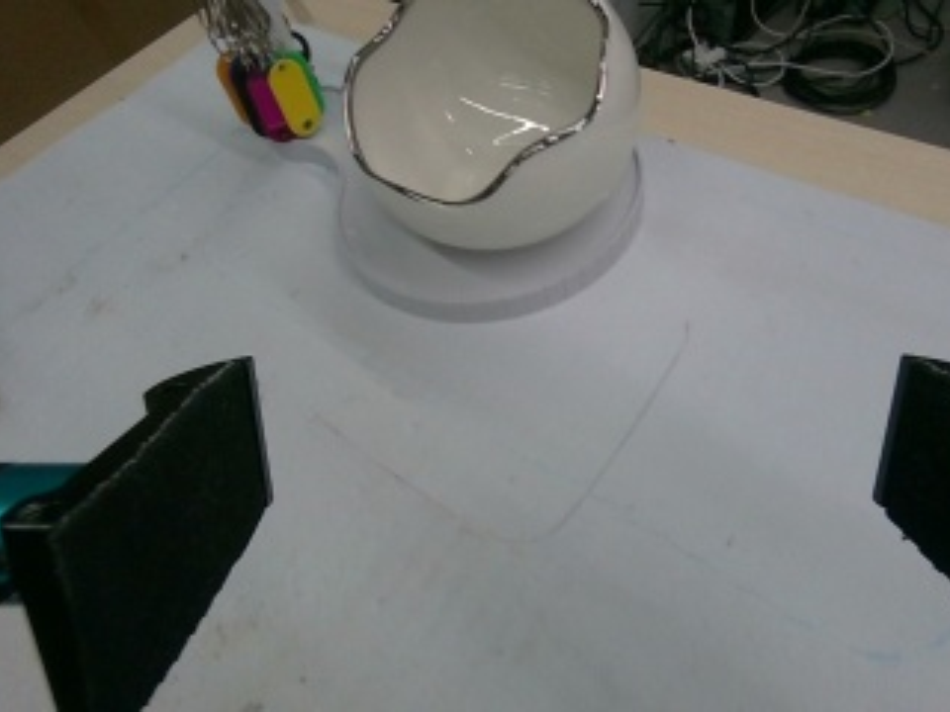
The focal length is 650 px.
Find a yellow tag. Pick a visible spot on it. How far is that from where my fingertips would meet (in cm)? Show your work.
Where the fingertips would meet: at (552, 392), depth ≈ 11.2 cm
Yellow tag: at (295, 84), depth ≈ 37.1 cm
Ahead = object depth − fingertip depth = 37.1 − 11.2 = 25.9 cm
Right of the fingertips ≈ -12.8 cm
Down from the fingertips ≈ -16.3 cm
Distance = √(ahead² + right² + down²) = √(25.9² + (-12.8)² + (-16.3)²) = 33.2 cm
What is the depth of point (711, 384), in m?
0.28
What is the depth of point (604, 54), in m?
0.25
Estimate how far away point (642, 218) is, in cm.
33.6
